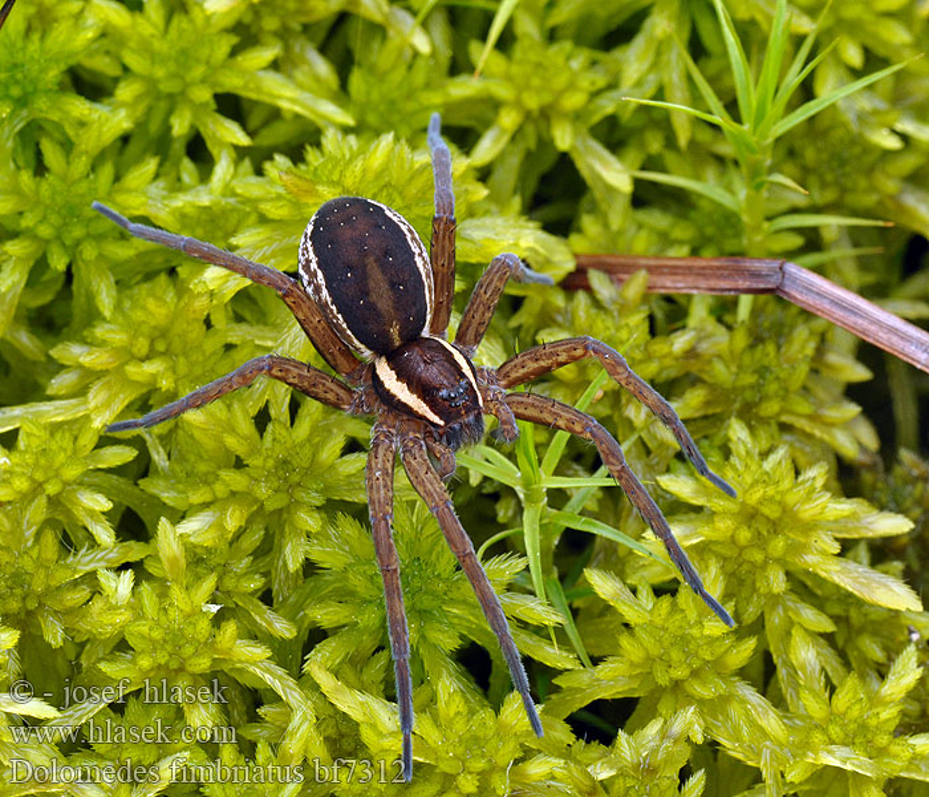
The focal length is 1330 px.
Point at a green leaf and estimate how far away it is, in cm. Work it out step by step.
Location: (831, 100)
Edge pixels: (771, 130), (912, 59)
Apparent size = sqrt((912 - 771)^2 + (130 - 59)^2) = 158 px
Physical size ≈ 1.0 cm
Distance from the camera = focal length * physical size / apparent size = 1330 * 1.0 / 158 = 8.4 cm
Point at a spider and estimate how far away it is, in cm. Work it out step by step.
Location: (422, 380)
Edge pixels: (98, 205), (730, 624)
Apparent size = sqrt((730 - 98)^2 + (624 - 205)^2) = 758 px
Physical size ≈ 4.6 cm
Distance from the camera = focal length * physical size / apparent size = 1330 * 4.6 / 758 = 8.1 cm
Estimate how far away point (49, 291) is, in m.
0.09
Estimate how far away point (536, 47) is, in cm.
9.2
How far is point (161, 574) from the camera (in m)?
0.08
